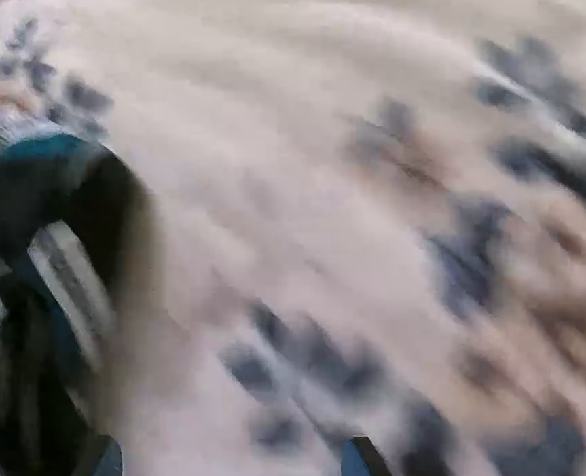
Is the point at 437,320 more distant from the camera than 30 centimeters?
nope

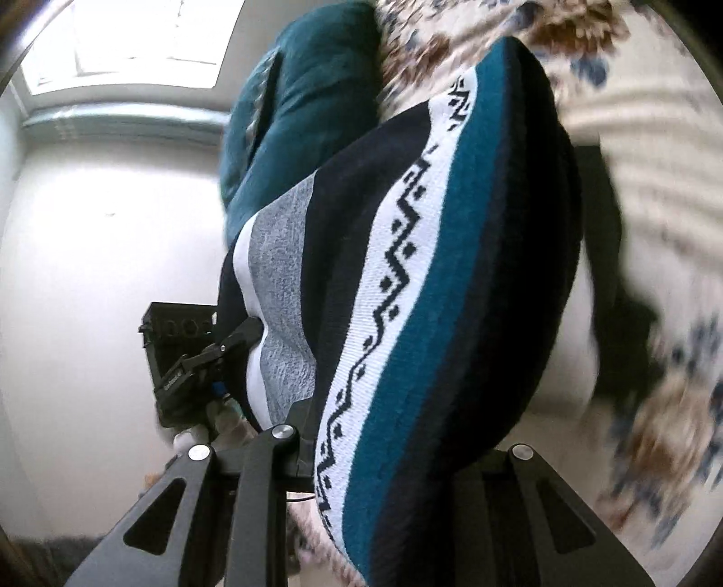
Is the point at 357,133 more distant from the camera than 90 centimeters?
nope

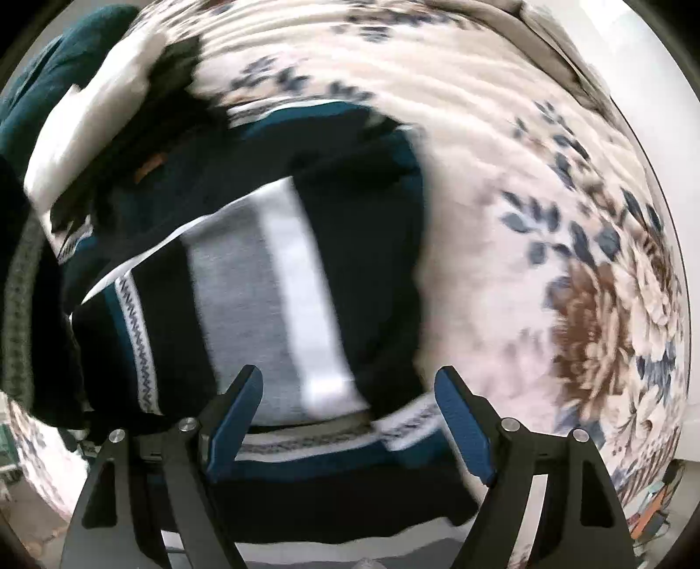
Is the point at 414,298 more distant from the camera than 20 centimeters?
nope

